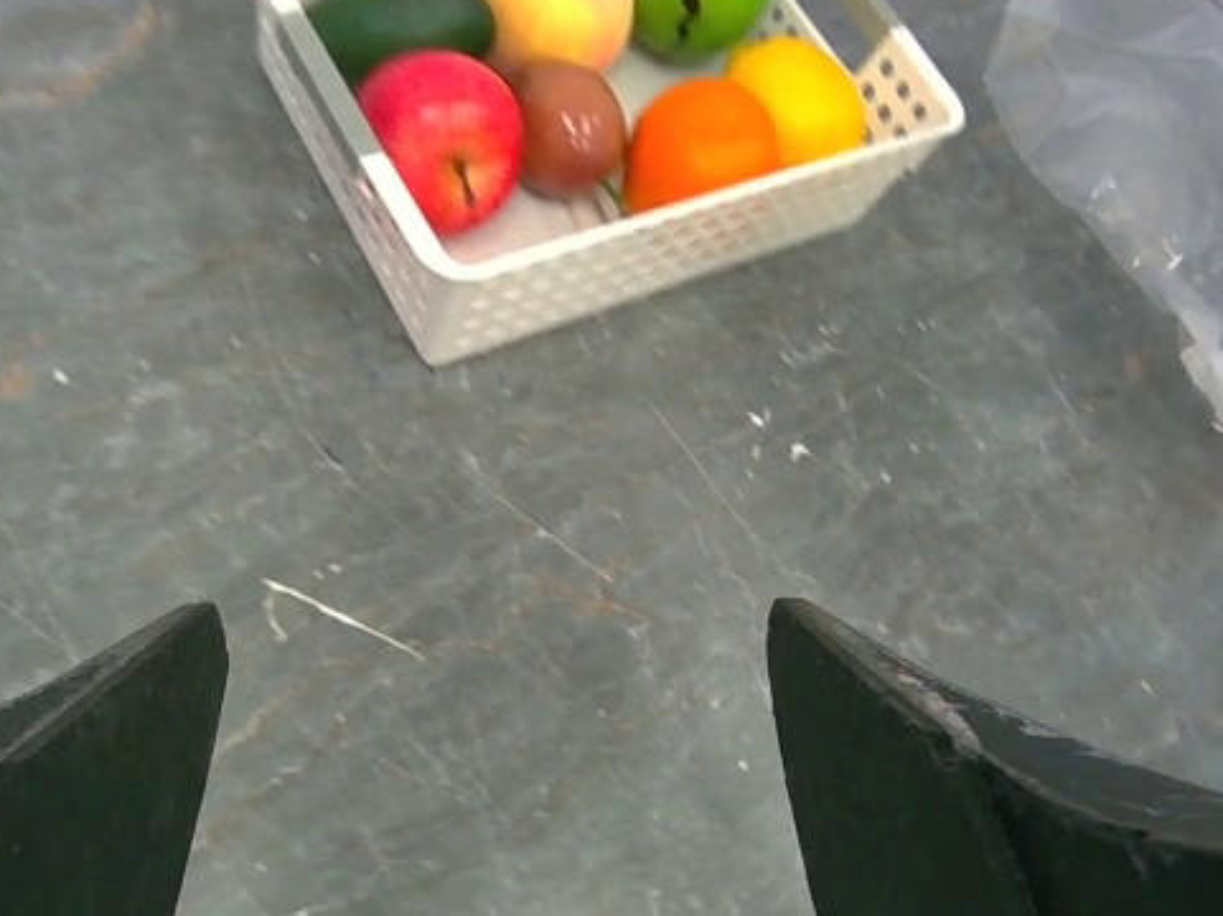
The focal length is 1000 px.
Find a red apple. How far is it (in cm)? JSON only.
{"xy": [443, 110], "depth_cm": 41.4}
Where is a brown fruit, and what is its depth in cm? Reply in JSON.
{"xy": [568, 100], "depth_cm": 45.6}
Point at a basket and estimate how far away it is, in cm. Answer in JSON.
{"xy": [545, 265], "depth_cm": 39.6}
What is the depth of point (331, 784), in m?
0.37
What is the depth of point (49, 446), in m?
0.39
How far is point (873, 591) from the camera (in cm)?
45.2
